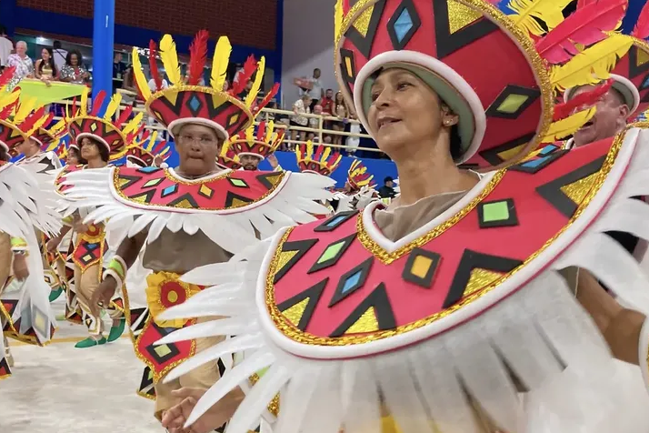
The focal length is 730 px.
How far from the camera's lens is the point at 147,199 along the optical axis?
10.7ft

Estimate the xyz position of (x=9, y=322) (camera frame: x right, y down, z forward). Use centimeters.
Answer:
(-195, 66, 461)

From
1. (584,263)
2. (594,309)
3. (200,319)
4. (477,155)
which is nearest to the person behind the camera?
(584,263)

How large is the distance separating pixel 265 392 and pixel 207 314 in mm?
296

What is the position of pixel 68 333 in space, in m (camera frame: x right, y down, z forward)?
(-2.35, 1.08, 6.84)

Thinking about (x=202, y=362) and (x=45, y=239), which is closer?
(x=202, y=362)

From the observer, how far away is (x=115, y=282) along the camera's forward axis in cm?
338

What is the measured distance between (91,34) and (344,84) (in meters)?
15.2

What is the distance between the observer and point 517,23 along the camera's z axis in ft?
4.56

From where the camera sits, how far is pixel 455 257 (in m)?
1.24

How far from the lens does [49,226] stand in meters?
4.10

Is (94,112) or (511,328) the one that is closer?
(511,328)

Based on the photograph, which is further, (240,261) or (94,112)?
(94,112)

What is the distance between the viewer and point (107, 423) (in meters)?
4.07

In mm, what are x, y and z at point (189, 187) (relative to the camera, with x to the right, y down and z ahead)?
(-593, -126, 3250)

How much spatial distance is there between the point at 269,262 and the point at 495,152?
0.53 m

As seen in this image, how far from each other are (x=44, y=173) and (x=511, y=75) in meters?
3.41

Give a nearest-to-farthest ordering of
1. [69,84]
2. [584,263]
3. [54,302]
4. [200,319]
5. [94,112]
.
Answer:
[584,263]
[200,319]
[94,112]
[54,302]
[69,84]

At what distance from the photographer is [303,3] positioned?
1712cm

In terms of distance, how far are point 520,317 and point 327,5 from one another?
16.2 meters

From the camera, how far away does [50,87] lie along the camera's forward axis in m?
10.1

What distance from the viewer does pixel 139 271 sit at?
3.72m

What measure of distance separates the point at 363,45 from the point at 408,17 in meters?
0.13
